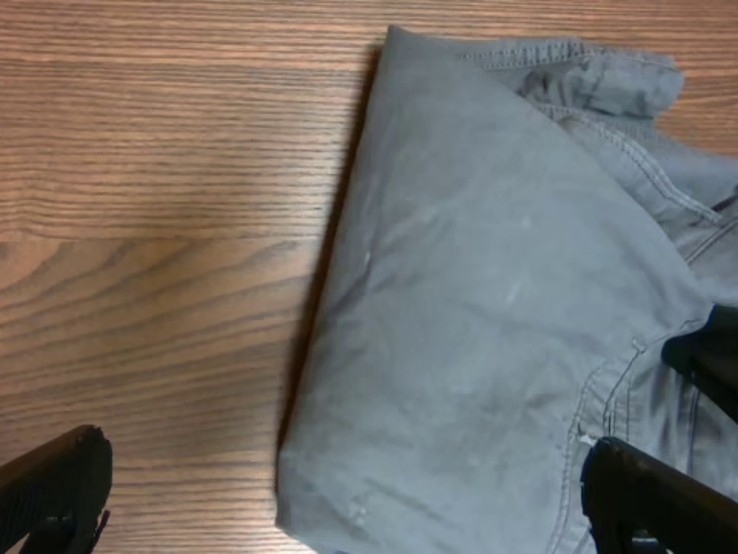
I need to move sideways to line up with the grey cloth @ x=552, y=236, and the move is 10.9 cm to the right.
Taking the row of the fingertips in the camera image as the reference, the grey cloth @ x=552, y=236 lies above it.
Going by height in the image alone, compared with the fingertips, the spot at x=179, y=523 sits lower.
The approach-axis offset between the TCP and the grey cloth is 18.1 cm.
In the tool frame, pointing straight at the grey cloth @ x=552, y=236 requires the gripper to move down.
